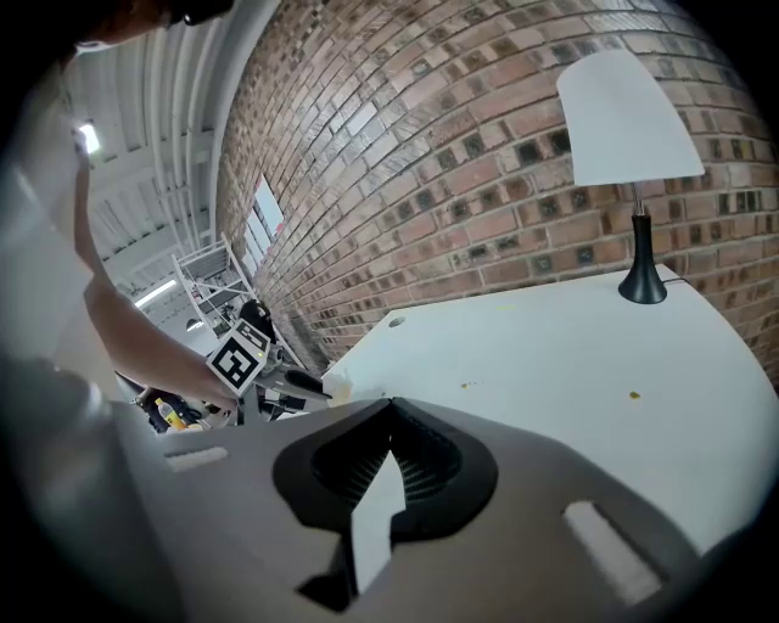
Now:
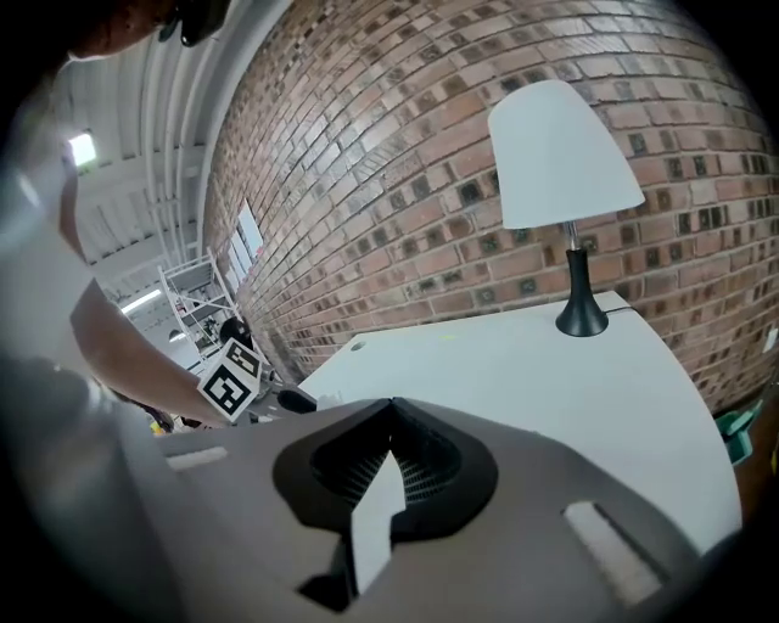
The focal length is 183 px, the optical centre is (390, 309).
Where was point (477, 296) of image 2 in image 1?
[533, 264]
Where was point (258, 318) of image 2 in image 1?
[278, 300]
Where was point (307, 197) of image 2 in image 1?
[336, 162]
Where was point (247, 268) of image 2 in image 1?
[266, 248]
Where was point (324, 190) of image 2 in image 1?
[357, 152]
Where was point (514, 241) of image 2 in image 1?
[574, 206]
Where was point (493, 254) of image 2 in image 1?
[552, 219]
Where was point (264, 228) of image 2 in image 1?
[285, 202]
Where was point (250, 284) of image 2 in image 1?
[268, 265]
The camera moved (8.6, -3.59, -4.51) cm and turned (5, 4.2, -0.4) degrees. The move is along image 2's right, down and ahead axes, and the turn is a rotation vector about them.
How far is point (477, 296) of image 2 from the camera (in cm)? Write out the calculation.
Match in image 1: (533, 264)
Lens distortion: too large to triangulate
Depth by eye ≈ 43.0 cm
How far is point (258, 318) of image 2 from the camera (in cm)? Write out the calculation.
Match in image 1: (278, 300)
Lens distortion: too large to triangulate
Depth by eye ≈ 141.5 cm
